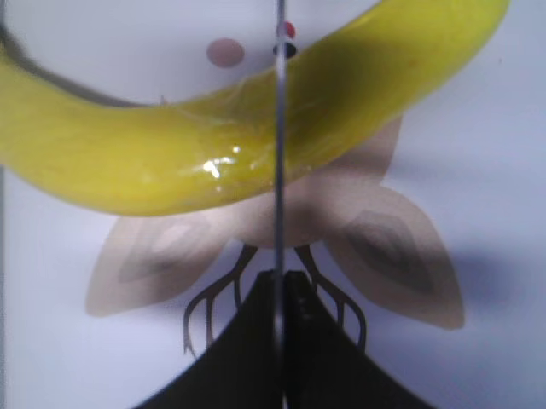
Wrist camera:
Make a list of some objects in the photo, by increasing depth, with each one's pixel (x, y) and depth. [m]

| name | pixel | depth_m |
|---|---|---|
| yellow banana | [217, 148] | 0.120 |
| white cutting board | [435, 228] | 0.157 |

